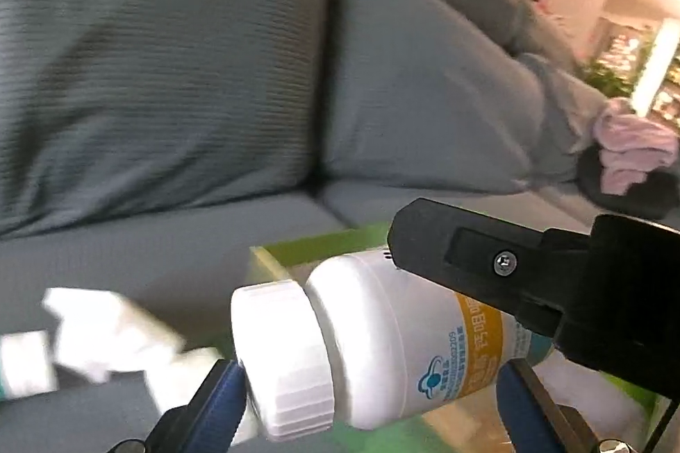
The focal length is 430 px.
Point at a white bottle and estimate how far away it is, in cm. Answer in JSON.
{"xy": [371, 345], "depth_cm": 10.1}
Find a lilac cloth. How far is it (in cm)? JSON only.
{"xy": [637, 145], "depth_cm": 117.1}
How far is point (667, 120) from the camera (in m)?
3.348
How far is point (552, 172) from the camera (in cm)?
112.8
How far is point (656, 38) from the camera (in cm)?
316.4
